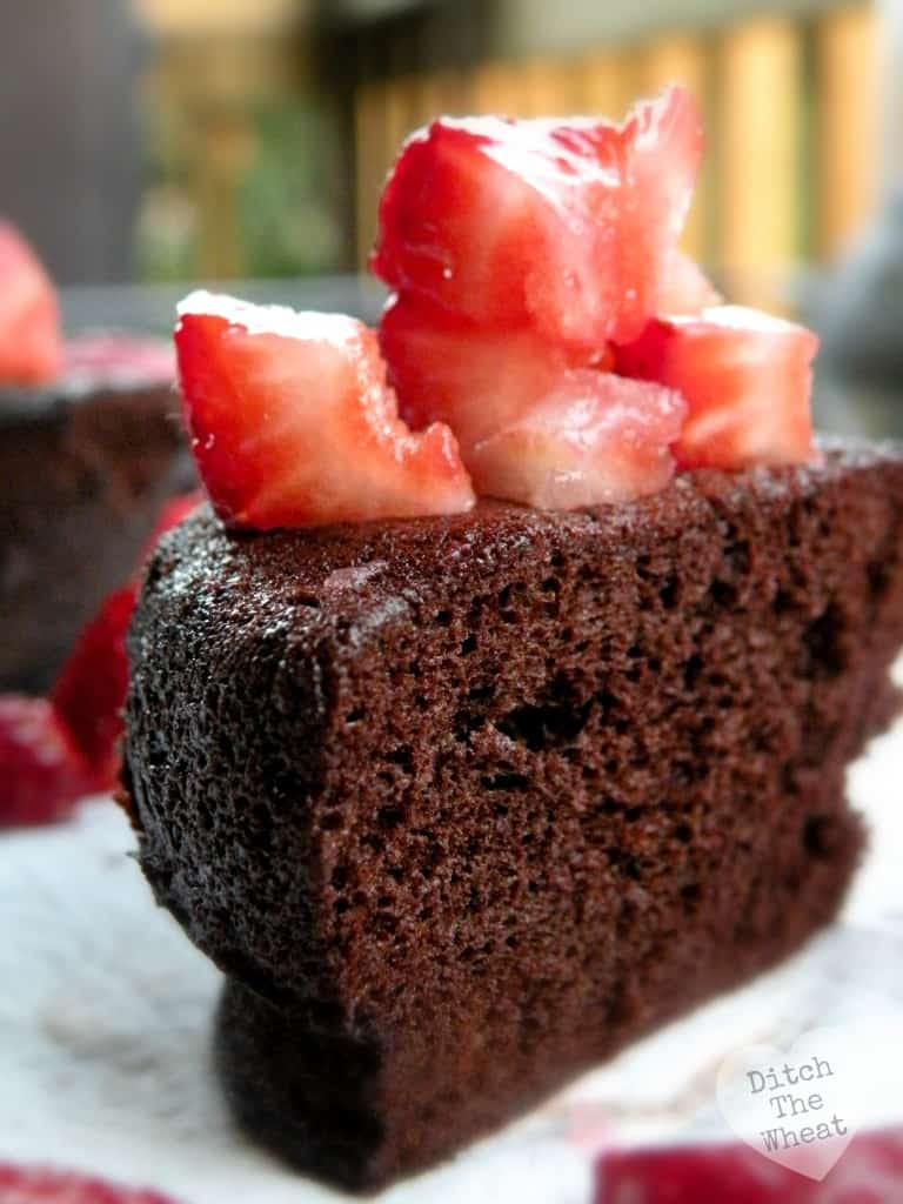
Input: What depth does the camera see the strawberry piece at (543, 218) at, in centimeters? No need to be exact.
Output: Approximately 15cm.
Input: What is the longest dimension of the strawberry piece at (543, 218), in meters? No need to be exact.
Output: Approximately 0.02m.
